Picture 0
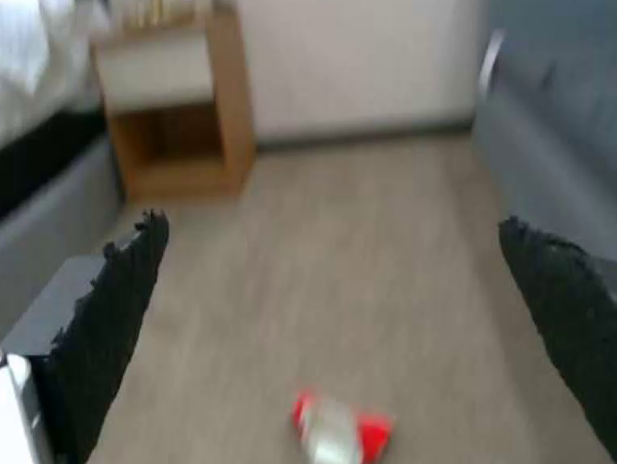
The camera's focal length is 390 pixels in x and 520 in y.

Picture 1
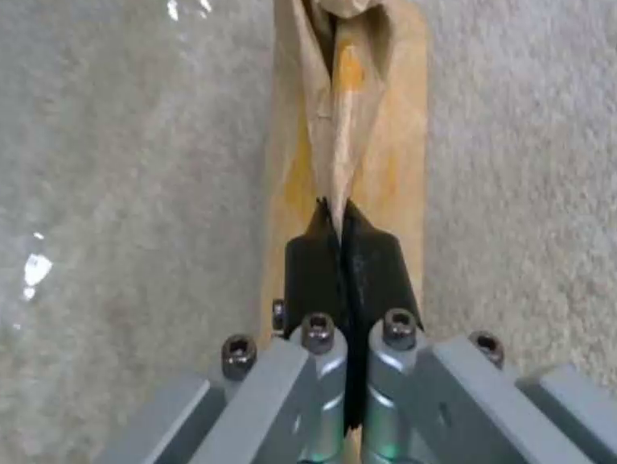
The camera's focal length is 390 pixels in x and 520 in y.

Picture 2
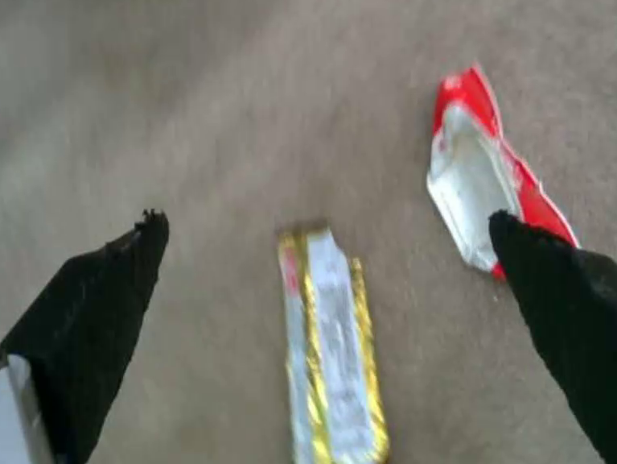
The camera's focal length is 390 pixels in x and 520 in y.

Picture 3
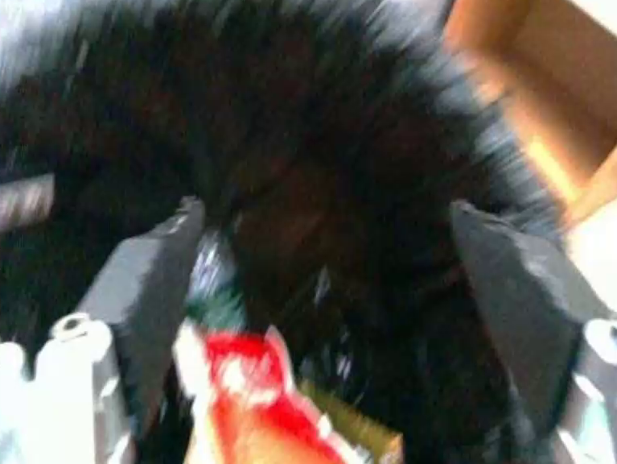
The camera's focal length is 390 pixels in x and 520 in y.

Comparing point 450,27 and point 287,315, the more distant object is point 450,27.
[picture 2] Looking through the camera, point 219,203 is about 39 centimetres away.
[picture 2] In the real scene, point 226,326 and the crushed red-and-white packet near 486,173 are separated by 25 centimetres, point to point.
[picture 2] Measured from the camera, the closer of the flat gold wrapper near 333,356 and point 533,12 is the flat gold wrapper near 333,356.
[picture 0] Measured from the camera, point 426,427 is 64 centimetres away.
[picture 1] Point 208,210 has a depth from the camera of 19 centimetres.
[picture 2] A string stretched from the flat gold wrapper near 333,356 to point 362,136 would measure 17 centimetres.
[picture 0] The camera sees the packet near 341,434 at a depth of 60 centimetres.
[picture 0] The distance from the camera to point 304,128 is 153 centimetres.
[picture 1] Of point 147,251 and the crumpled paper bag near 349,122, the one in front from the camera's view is the crumpled paper bag near 349,122.
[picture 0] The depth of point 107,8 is 144 centimetres.
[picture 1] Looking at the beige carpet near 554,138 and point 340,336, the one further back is the beige carpet near 554,138.
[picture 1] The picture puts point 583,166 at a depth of 20 centimetres.
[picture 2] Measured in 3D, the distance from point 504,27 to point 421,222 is 19 centimetres.
